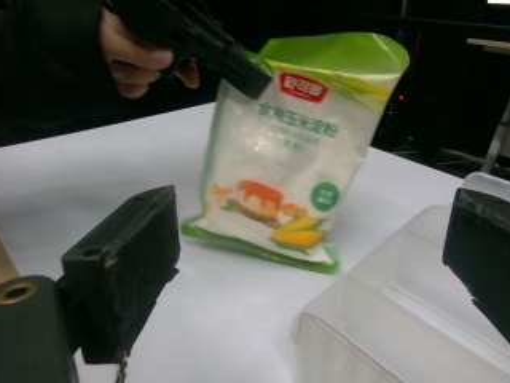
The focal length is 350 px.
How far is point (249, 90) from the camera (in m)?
0.273
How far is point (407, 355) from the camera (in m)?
0.215
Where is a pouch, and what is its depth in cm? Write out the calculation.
Pixel: (298, 152)
Endpoints: (261, 255), (325, 36)
Size in pixels = sqrt((325 - 261)^2 + (255 - 36)^2) = 228 px
Real size ≈ 19.6 cm
Distance from the camera = focal length * real size / size in pixels = 350 * 19.6 / 228 = 30.1 cm
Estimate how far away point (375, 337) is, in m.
0.232
